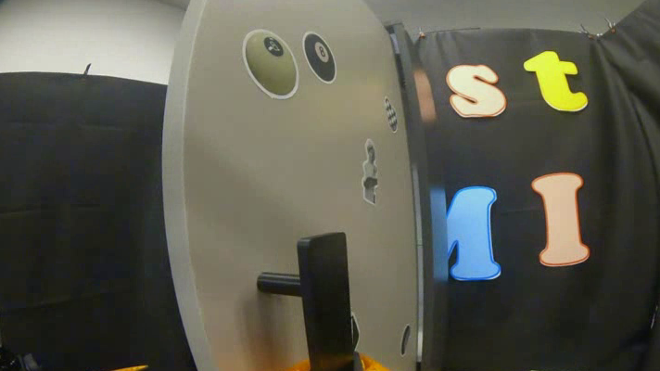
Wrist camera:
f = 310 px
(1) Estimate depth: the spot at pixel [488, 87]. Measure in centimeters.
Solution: Roughly 81.3 centimeters.
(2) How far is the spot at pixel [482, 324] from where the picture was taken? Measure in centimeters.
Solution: Roughly 67.6 centimeters.
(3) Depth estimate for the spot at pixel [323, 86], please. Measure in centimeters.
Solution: Roughly 19.5 centimeters.
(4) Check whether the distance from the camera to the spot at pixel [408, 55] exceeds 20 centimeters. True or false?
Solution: True.
